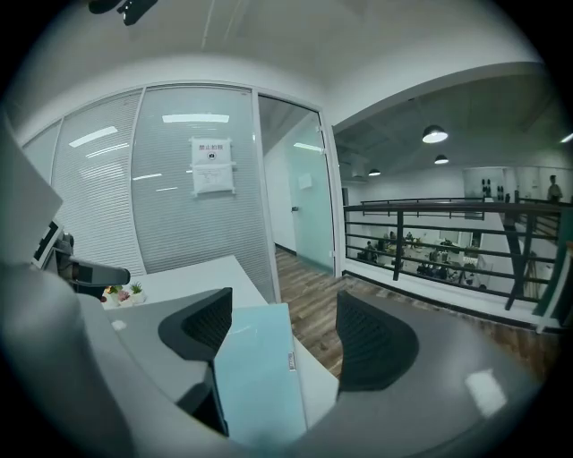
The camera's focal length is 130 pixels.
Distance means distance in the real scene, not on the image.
### I want to know how far point (308, 148) is from point (400, 299).
2.17 m

### closer to camera: point (168, 227) or point (354, 173)?
Point (168, 227)

### What distance is point (400, 299) from the camera at?
1.05 m

### Is point (280, 151) nearer to the camera than point (308, 148), or the other way round?
Point (308, 148)

### Estimate the camera's range to point (337, 238).
1.66 m

### Between point (354, 173) and point (280, 151), how far is it?
2.98 m

### Tell me how far into the scene point (294, 248) sits, measured from the camera.
2.61 m

### Judging from the image, how far is point (294, 248) from point (337, 238)?
1.10 m

